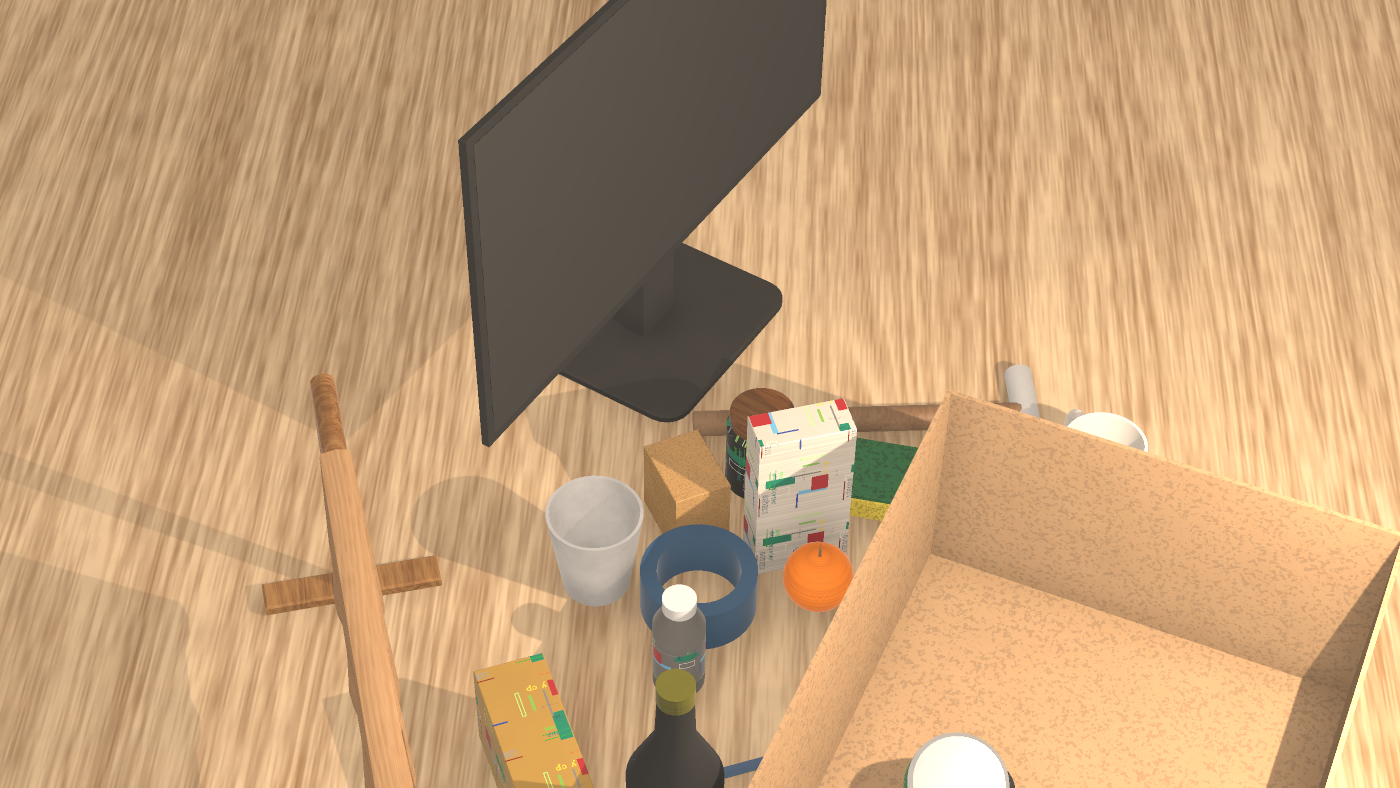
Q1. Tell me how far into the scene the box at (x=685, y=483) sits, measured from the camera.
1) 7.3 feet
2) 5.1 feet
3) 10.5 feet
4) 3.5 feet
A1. 1

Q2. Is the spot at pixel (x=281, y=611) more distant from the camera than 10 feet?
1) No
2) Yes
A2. 1

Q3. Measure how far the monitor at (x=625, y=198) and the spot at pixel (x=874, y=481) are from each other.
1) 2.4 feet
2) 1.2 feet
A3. 2

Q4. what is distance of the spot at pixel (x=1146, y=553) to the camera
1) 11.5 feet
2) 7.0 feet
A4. 2

